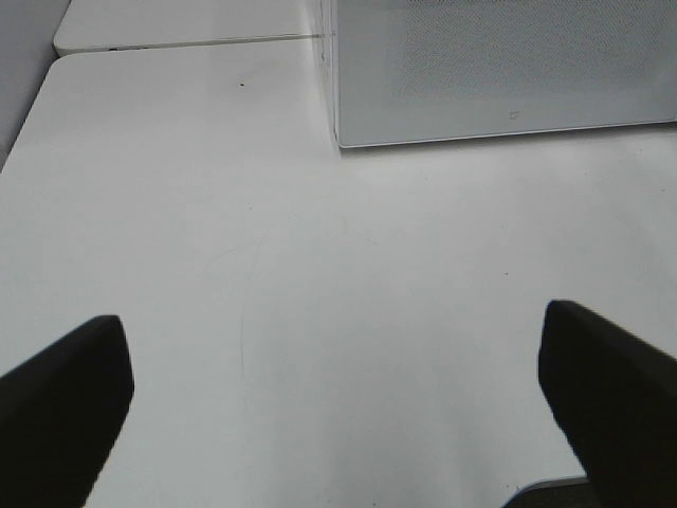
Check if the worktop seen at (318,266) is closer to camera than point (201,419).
No.
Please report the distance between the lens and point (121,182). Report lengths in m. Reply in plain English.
The z-distance from the camera to point (121,182) is 0.524m.
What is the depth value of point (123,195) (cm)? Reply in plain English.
Looking through the camera, point (123,195) is about 51.2cm away.
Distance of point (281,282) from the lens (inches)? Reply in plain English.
From where the picture was taken, point (281,282) is about 17.2in away.
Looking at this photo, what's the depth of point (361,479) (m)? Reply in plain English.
Along the camera's viewing axis, point (361,479) is 0.331m out.
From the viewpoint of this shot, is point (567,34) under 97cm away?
Yes.
